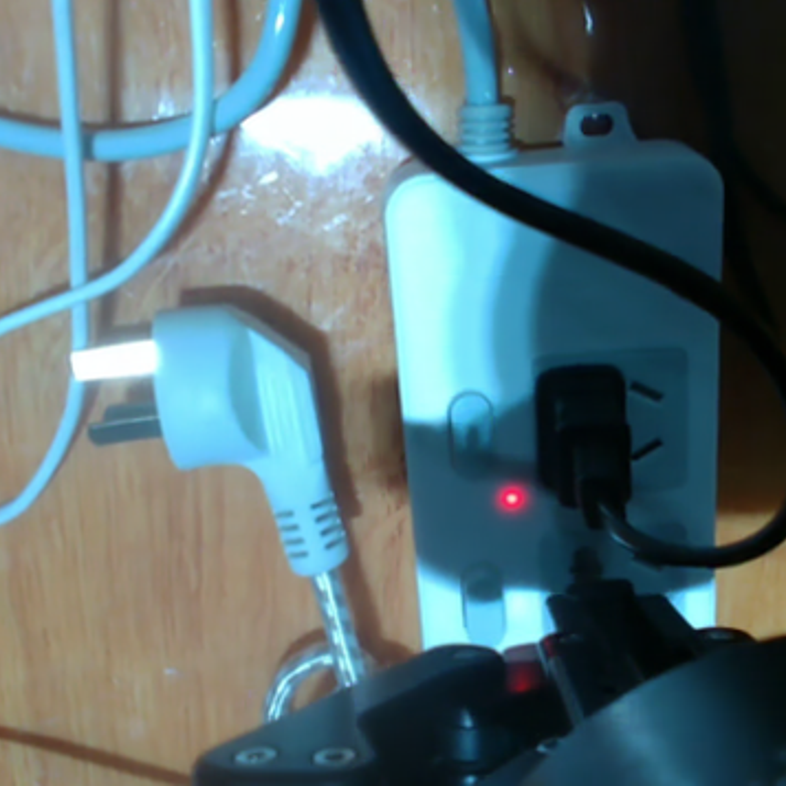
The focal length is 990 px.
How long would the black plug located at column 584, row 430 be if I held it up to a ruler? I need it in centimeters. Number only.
3.4

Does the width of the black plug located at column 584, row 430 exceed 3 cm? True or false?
False.

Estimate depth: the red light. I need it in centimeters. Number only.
22.3

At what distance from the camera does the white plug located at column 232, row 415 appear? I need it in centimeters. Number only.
21.3

